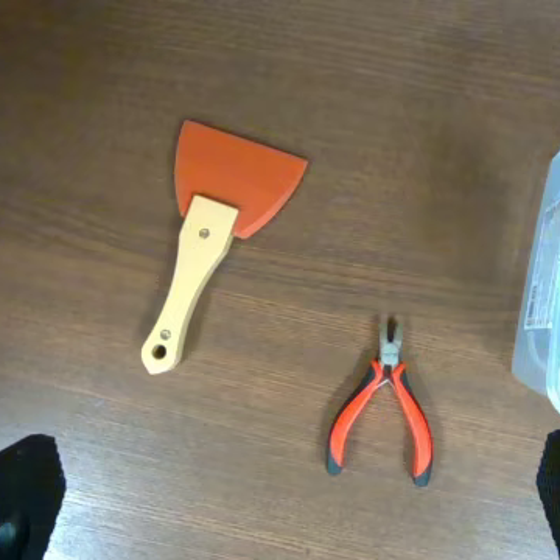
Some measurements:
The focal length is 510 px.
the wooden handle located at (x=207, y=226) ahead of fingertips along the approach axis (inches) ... 10.5
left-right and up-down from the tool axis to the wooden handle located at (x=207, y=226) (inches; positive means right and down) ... [-2.7, 2.0]
